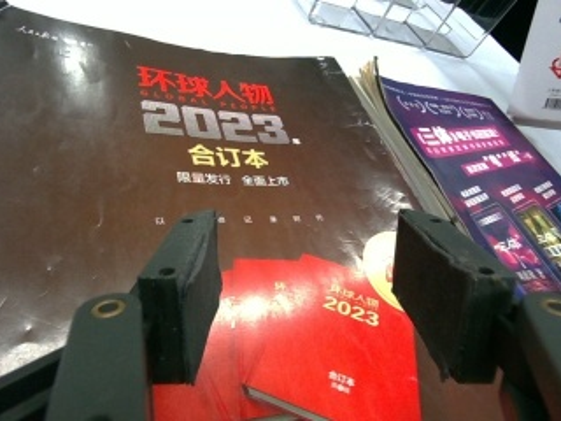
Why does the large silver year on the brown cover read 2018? It reads 2023, not 2018.
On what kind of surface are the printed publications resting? They are resting on a white surface.
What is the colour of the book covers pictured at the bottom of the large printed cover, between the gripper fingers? Red
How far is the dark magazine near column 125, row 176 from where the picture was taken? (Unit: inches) From the lens, the dark magazine near column 125, row 176 is about 6.2 inches away.
